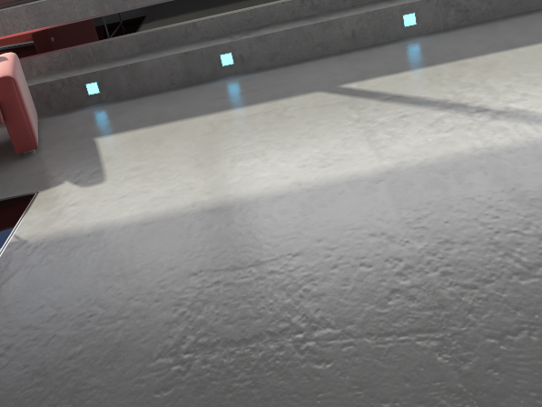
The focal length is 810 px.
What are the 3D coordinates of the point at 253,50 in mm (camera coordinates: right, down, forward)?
(-155, -1373, 7177)

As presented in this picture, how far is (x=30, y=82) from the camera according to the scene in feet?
24.3

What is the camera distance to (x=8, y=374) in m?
3.51

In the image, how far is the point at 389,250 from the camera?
3812mm

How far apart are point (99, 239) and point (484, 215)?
7.00ft

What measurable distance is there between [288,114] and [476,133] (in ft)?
5.04

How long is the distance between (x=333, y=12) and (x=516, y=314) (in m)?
4.72

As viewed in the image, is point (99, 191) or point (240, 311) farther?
point (99, 191)

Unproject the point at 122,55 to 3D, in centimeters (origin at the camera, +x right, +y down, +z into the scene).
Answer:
(-142, -140, 757)

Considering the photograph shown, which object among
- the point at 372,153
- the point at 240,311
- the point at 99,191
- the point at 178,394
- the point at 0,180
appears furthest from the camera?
the point at 0,180

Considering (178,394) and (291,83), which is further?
(291,83)

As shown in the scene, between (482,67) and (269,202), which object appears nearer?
(269,202)

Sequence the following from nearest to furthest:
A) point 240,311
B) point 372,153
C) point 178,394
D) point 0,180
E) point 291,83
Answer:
point 178,394 < point 240,311 < point 372,153 < point 0,180 < point 291,83

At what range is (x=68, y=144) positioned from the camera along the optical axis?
6393mm

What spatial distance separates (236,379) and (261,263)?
891mm

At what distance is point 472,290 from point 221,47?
4.36m

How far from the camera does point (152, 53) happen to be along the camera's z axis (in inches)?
292

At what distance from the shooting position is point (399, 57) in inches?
261

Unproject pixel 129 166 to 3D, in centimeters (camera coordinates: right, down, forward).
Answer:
(-100, -26, 562)

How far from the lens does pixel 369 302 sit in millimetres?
3454

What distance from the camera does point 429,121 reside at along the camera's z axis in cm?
520

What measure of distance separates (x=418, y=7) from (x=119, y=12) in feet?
8.96

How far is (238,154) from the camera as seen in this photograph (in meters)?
5.38
